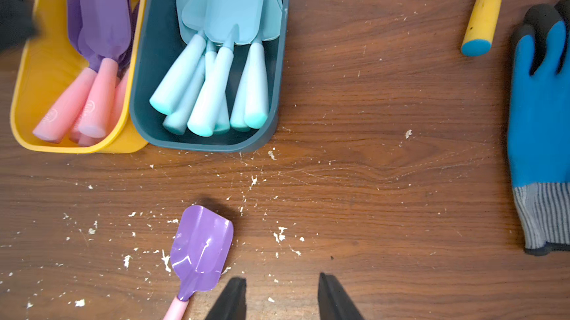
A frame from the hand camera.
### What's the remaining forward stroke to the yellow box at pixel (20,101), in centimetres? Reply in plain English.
Moving straight along its axis, the tool tip reaches the level of the yellow box at pixel (20,101) after 21.1 centimetres.

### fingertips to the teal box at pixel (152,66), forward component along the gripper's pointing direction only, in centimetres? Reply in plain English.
Only counting the approach direction, the teal box at pixel (152,66) is forward of the fingertip plane by 21.1 centimetres.

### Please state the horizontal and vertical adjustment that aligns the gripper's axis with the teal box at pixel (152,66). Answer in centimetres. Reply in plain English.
The alignment correction needed for the teal box at pixel (152,66) in gripper coordinates is 14.4 centimetres to the left and 6.6 centimetres up.

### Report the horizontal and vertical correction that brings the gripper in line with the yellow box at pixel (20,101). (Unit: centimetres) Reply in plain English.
For a straight-on approach to the yellow box at pixel (20,101), shift the end effector 31.6 centimetres to the left and 2.9 centimetres up.

